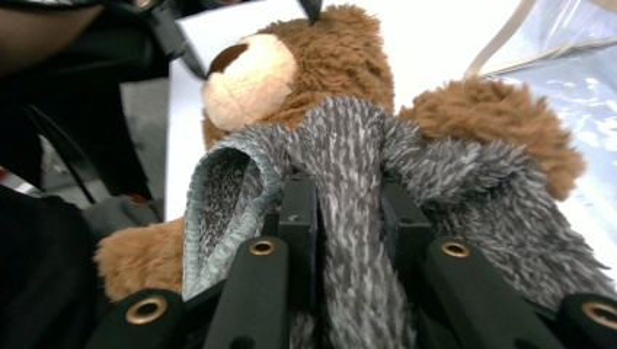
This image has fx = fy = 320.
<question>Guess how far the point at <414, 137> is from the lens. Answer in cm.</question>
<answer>Close to 11.0 cm.</answer>
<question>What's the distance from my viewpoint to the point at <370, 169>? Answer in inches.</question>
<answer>Somewhere near 3.7 in.</answer>
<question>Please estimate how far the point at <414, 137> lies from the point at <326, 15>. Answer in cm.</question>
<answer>Estimated: 14.4 cm.</answer>
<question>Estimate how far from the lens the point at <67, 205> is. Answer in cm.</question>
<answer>Looks like 35.8 cm.</answer>
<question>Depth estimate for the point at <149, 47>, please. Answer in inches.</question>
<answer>Depth: 15.3 in.</answer>
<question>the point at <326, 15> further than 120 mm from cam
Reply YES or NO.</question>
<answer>YES</answer>
